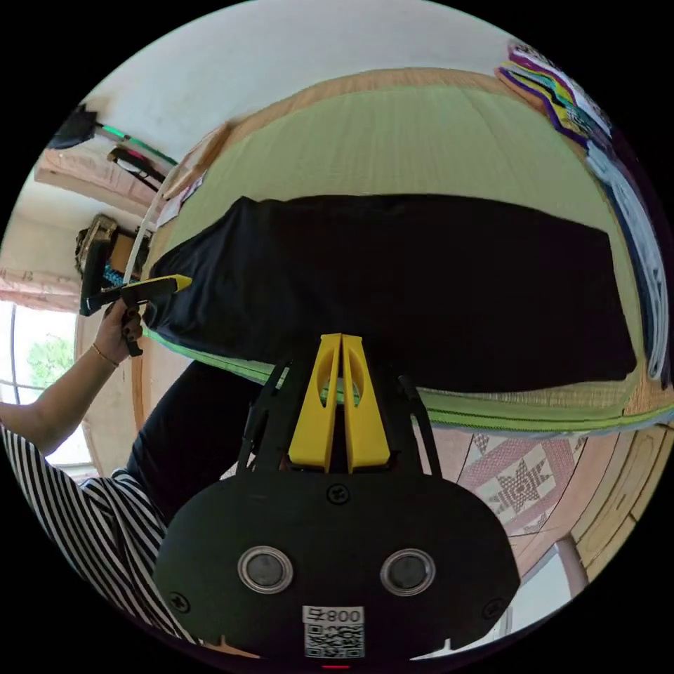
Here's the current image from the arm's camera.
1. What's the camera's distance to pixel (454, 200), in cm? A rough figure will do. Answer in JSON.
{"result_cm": 19}
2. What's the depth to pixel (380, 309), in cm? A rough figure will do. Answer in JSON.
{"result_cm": 21}
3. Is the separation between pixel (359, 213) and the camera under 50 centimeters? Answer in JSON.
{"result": true}
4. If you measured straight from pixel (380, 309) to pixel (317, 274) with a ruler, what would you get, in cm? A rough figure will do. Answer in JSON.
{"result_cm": 9}
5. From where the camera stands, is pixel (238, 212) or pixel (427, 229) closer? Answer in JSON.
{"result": "pixel (427, 229)"}
